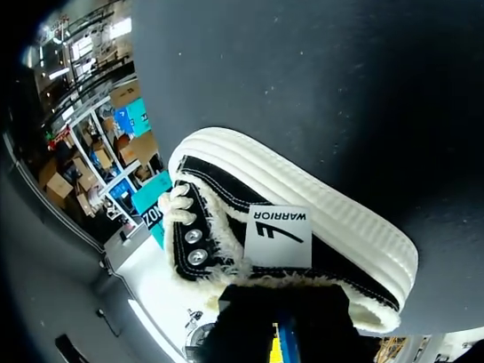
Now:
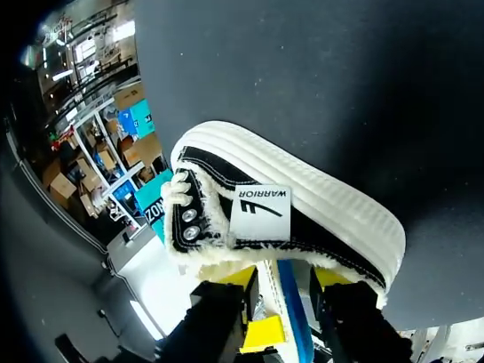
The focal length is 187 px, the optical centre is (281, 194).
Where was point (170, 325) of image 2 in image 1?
[169, 324]
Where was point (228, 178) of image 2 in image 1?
[237, 197]
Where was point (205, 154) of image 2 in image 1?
[209, 166]
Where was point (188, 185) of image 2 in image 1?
[190, 201]
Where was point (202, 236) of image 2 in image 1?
[212, 261]
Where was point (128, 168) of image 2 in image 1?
[124, 166]
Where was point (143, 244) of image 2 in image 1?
[140, 242]
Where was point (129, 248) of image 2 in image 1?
[126, 247]
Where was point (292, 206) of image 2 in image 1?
[312, 231]
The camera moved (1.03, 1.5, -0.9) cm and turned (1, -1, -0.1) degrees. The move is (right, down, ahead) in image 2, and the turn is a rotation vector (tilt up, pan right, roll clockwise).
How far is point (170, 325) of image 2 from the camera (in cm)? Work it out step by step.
Match in image 1: (169, 324)
Lens distortion: too large to triangulate
Depth ≈ 232.0 cm
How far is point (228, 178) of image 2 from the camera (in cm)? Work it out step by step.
Match in image 1: (237, 197)
Lens distortion: small
With the camera's turn undone = (237, 197) rotated by (-1, 1, 0.1) degrees = (240, 200)
Disparity in y = 200 - 178 = 22 px
Pixels from centre = 200 - 194 = 6 px
Depth = (focal length * move down - pixels from centre * move ahead) / disparity = (187 * 1.5 - 6 * (-0.9)) / 22 = (280.5 - (-5.4)) / 22 = 285.9 / 22 = 13.0 cm
